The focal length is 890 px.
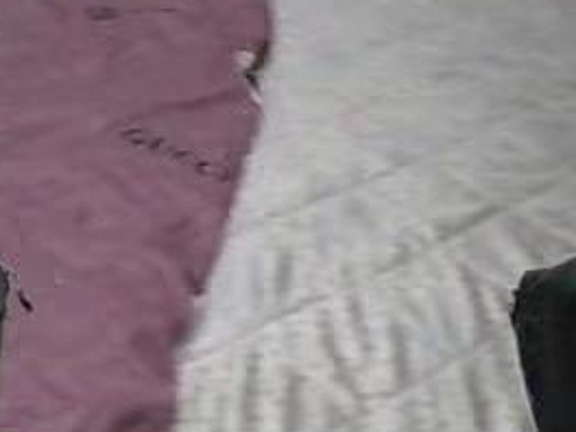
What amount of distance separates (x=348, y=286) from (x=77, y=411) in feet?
0.814

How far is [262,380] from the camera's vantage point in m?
0.570

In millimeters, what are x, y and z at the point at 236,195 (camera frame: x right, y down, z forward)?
(-43, -17, 734)

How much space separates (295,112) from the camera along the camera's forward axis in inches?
33.77

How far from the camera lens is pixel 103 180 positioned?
68.1cm

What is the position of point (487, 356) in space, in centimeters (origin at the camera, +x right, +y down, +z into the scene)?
(13.5, 9.7, 62.0)

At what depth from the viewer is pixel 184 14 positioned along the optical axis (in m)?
0.928

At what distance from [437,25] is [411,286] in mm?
486

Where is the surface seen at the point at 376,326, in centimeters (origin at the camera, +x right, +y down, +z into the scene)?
(6.1, 7.8, 62.9)

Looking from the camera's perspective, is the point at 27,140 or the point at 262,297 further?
the point at 27,140

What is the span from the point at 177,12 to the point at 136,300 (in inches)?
17.57

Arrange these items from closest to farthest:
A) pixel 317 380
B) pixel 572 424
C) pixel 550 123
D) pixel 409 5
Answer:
pixel 572 424, pixel 317 380, pixel 550 123, pixel 409 5

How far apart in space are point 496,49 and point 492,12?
0.358 feet

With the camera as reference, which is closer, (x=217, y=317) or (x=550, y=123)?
(x=217, y=317)

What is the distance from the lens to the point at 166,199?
68.0 centimetres

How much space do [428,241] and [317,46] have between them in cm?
33.8

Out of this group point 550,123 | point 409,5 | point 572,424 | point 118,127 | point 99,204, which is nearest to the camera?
point 572,424

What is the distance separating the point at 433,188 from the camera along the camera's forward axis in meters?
0.782

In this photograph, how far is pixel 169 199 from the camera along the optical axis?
68.0 centimetres

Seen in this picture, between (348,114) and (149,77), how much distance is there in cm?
19.4

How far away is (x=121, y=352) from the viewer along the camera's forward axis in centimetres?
52.8

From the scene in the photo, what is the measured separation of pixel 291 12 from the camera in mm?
1042

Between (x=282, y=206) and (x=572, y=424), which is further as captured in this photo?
(x=282, y=206)
